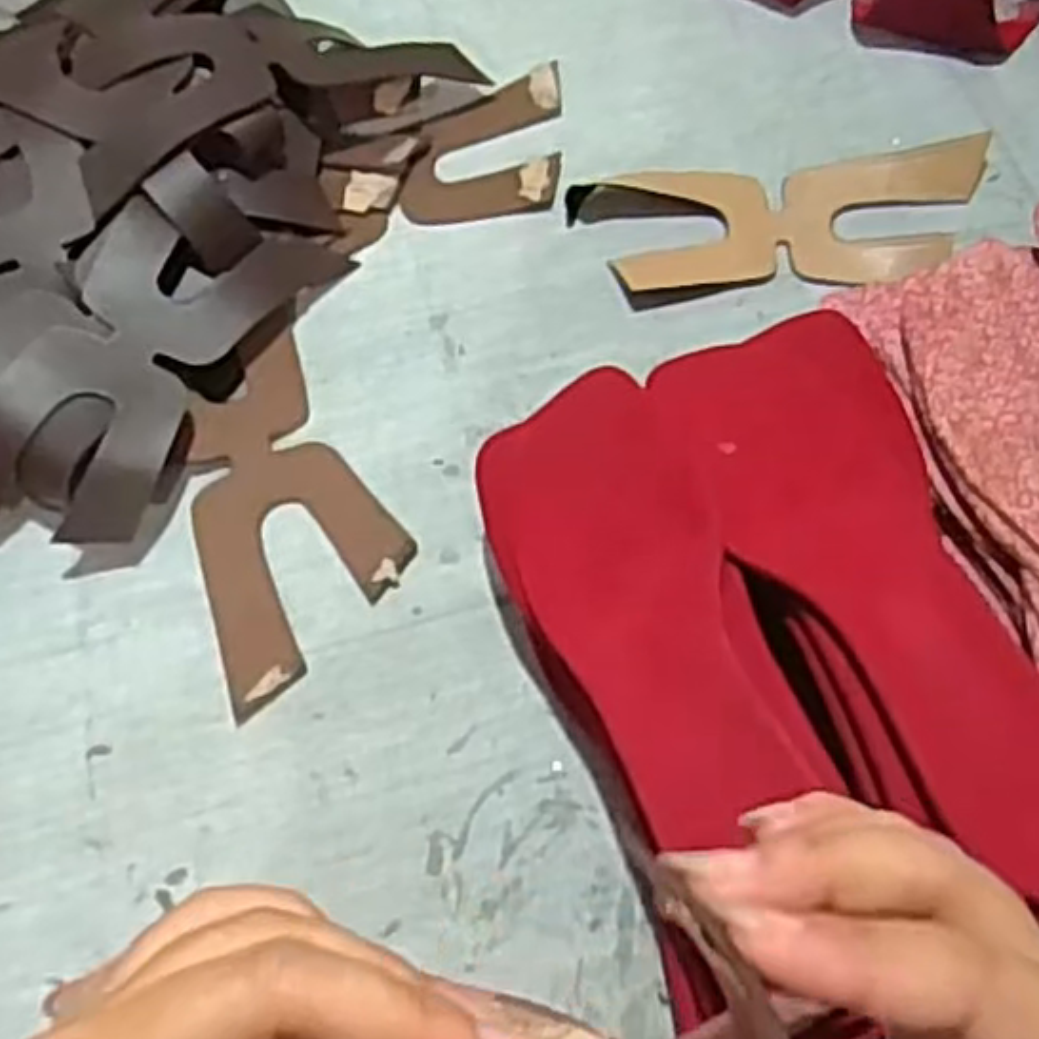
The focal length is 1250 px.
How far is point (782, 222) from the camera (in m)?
0.621
